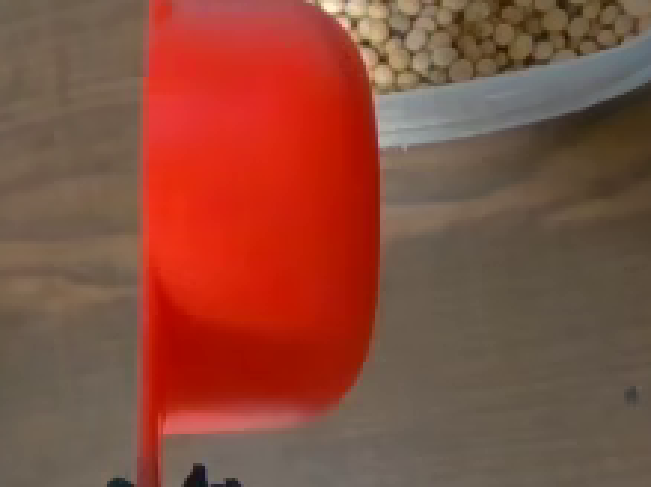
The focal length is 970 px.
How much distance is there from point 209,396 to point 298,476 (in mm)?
241

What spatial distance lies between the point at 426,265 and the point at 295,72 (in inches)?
9.57

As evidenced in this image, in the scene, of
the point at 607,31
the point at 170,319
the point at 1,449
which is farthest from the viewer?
the point at 1,449

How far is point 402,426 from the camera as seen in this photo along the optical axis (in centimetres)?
32.8

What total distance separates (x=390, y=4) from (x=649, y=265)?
0.116 meters

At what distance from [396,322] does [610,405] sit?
0.228 ft

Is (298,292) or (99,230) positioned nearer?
(298,292)

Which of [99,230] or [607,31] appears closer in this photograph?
[607,31]

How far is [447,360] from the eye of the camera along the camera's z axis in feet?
1.084

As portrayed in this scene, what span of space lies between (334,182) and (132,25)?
30.8cm

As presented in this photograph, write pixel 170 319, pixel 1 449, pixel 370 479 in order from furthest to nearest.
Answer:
pixel 1 449 → pixel 370 479 → pixel 170 319

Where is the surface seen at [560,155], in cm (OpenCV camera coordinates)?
(7.6, -2.9, 34.1)

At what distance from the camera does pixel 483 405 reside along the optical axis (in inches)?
12.81

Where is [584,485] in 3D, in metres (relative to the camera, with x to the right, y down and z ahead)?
(0.076, 0.074, 0.315)

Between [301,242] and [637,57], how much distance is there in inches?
7.80

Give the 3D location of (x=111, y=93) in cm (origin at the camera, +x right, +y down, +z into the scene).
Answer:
(-8.6, -6.0, 37.8)

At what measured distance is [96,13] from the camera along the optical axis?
1.272ft

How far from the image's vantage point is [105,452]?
13.46 inches

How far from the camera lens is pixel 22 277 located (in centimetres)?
36.4

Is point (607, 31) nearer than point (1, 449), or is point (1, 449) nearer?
point (607, 31)

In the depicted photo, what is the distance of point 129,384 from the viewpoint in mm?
347

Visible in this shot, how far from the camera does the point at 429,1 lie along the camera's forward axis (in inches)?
11.79

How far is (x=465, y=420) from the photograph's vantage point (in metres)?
0.325
